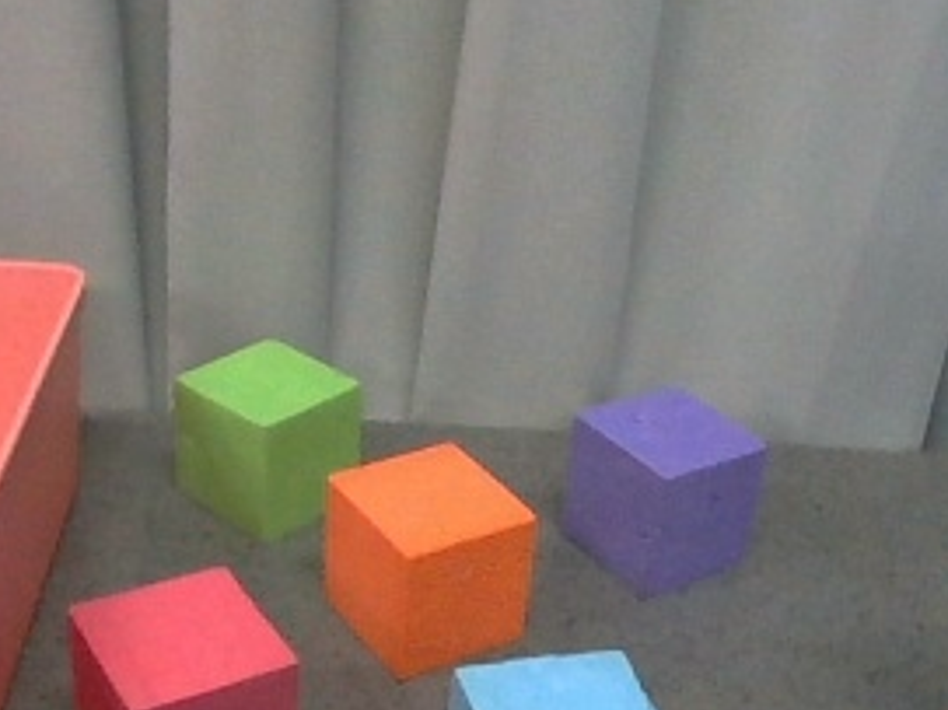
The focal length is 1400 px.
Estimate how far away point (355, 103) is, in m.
0.653
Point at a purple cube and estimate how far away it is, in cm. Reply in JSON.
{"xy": [666, 473], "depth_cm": 57.8}
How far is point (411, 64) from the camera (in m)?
0.645
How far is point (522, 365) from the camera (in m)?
0.711
